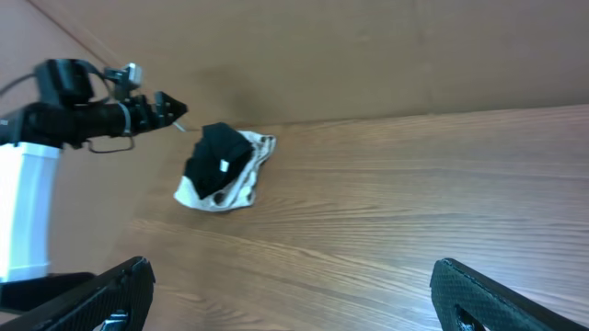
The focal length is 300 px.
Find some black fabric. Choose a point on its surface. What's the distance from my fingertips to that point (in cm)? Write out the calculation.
Where the fingertips would meet: at (291, 273), depth ≈ 9.5 cm
Black fabric: at (224, 145), depth ≈ 85.8 cm
Ahead = object depth - fingertip depth = 85.8 - 9.5 = 76.3 cm
Right of the fingertips ≈ -19.4 cm
Down from the fingertips ≈ -8.8 cm
Total distance = √(ahead² + right² + down²) = √(76.3² + (-19.4)² + (-8.8)²) = 79.2 cm
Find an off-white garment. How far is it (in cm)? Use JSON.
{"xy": [237, 197], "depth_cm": 83.3}
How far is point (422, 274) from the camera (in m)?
0.545
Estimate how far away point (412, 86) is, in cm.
68.7
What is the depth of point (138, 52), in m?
0.853
